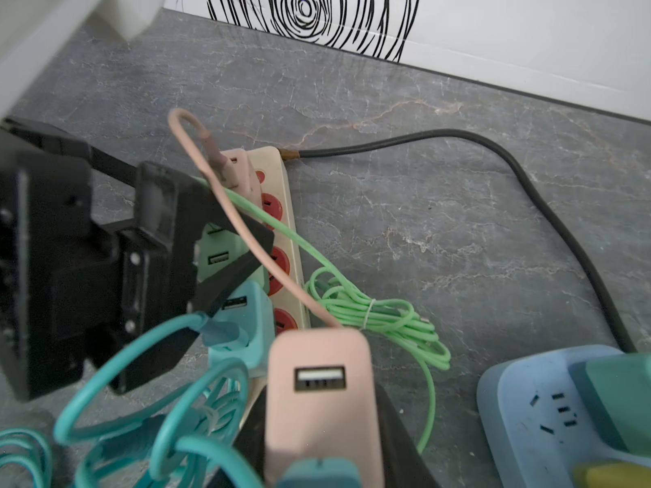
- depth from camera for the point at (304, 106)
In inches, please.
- Approximately 12.4 in
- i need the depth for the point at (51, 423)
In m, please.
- Approximately 0.185 m
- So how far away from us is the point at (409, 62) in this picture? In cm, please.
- Approximately 37.8 cm
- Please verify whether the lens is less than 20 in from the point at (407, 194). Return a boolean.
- True
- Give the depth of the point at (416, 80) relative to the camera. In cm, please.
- Approximately 33.3 cm
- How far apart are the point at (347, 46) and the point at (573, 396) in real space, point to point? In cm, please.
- Approximately 43.5 cm
